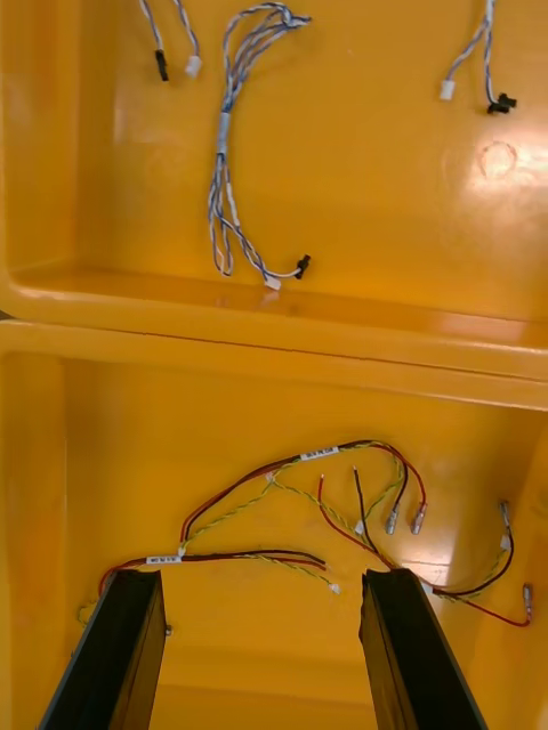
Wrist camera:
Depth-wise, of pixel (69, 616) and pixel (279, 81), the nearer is pixel (279, 81).
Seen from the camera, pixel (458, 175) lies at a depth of 24.3 centimeters.
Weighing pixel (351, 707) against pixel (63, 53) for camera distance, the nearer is pixel (63, 53).
